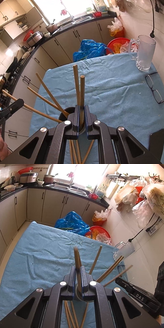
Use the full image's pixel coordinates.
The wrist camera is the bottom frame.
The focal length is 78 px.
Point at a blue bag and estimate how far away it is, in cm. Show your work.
Location: (71, 223)
Endpoints: (60, 218), (90, 227)
Span in the image = √((90 - 60)² + (227 - 218)²) = 31 px
Real span ≈ 29.0 cm
Distance = focal length × real span / span in the image = 78 × 29.0 / 31 = 73.0 cm
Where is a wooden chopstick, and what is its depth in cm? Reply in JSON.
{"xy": [77, 259], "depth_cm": 12.3}
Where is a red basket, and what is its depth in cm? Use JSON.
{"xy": [98, 231], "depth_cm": 90.1}
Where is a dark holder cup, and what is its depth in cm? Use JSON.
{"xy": [78, 295], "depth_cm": 20.1}
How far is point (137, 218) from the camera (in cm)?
45.9
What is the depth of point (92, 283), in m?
0.078
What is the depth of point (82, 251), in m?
0.430
